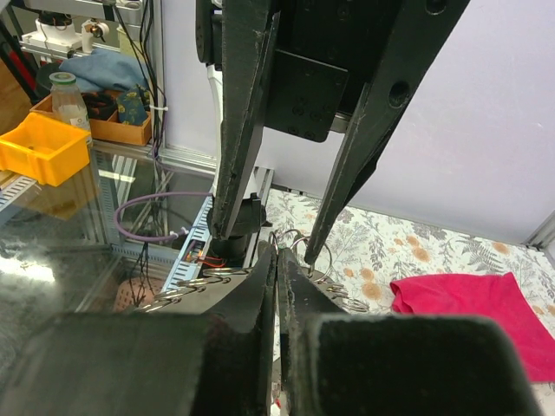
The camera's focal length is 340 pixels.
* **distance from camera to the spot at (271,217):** 74.5 centimeters
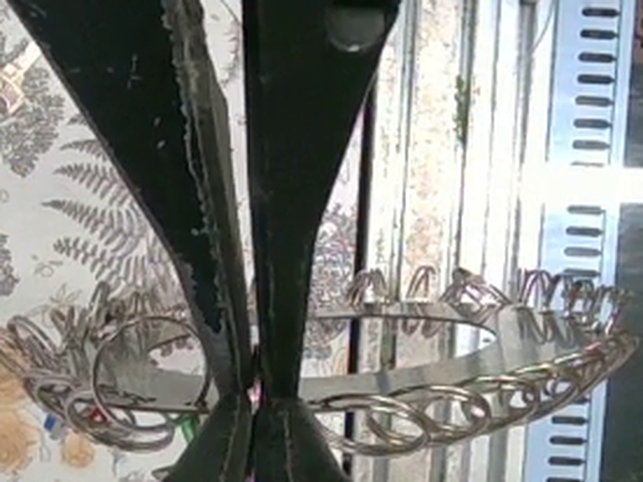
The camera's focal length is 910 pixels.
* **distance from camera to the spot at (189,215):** 11.9 centimeters
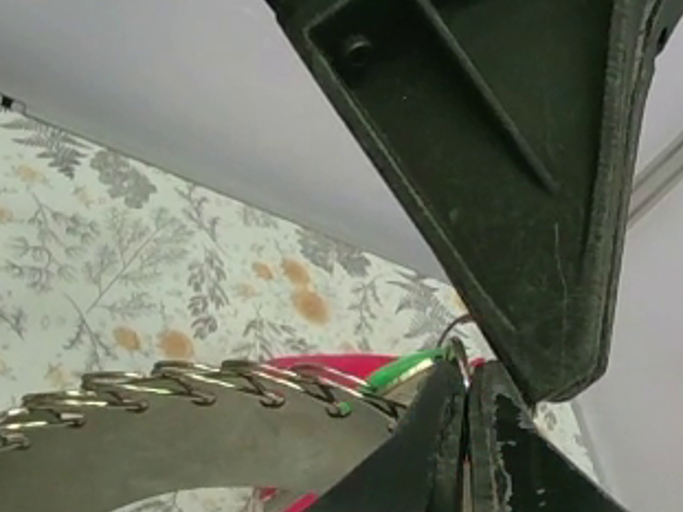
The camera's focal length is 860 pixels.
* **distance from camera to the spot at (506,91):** 15.7 centimeters
